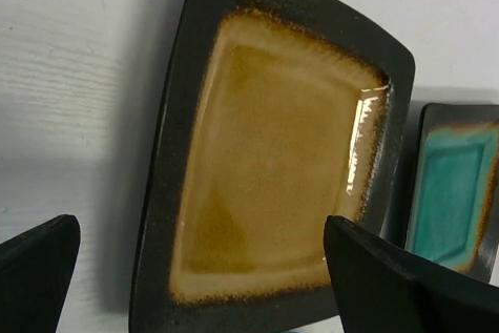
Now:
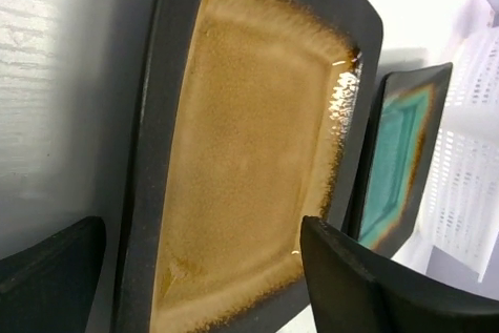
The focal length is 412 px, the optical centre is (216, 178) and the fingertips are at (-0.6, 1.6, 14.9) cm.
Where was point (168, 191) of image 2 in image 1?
[193, 173]
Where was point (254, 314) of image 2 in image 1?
[275, 302]
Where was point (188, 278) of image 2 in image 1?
[212, 252]
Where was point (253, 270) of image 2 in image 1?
[280, 265]
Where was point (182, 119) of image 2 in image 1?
[208, 116]
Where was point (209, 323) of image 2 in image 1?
[228, 295]
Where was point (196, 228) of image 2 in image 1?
[221, 210]
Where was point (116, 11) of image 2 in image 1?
[161, 33]
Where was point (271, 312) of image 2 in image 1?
[294, 306]
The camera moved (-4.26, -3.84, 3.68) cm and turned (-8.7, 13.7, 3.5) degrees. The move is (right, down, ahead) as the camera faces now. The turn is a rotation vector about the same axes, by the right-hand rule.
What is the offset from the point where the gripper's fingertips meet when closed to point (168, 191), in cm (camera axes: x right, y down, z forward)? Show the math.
Match in image 1: (193, 173)
Lens distortion: small
With the camera's turn undone = (193, 173) rotated by (8.7, -13.7, -3.5) degrees = (87, 113)
Shift in x = 87 − 168 = -81 px
Pixels from centre = 87 − 216 = -129 px
Depth = (focal length × move right − pixels from centre × move ahead) / shift = (412 × (-4.26) − (-129) × 3.68) / (-81) = (-1755.12 − (-474.72)) / (-81) = -1280.4 / (-81) = 15.8 cm
Right of the camera = (x − centre x) × depth / focal length = (168 − 216) × 15.8 / 412 = -1.8 cm
Down from the camera = (y − centre y) × depth / focal length = (191 − 178) × 15.8 / 412 = 0.5 cm
Offset = (right, down, depth) − fingertips = (-1.8, 0.5, 15.8) − (-0.6, 1.6, 14.9) = (-1.2, -1.1, 0.9) cm
If I closed now, would that point be between the fingertips? maybe
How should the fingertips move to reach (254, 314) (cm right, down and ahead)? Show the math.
Match in image 1: (275, 302)
Lens distortion: small
With the camera's turn undone = (275, 302) rotated by (8.7, -13.7, -3.5) degrees = (181, 235)
Shift in y = 235 − 314 = -79 px
Pixels from centre = 235 − 178 = 57 px
Depth = (focal length × move down − pixels from centre × move ahead) / shift = (412 × (-3.84) − 57 × 3.68) / (-79) = (-1582.08 − 209.76) / (-79) = -1791.84 / (-79) = 22.7 cm
Right of the camera = (x − centre x) × depth / focal length = (254 − 216) × 22.7 / 412 = 2.1 cm
Down from the camera = (y − centre y) × depth / focal length = (314 − 178) × 22.7 / 412 = 7.5 cm
Offset = (right, down, depth) − fingertips = (2.1, 7.5, 22.7) − (-0.6, 1.6, 14.9) = (2.7, 5.9, 7.8) cm
If I closed now, would that point be between the fingertips? no
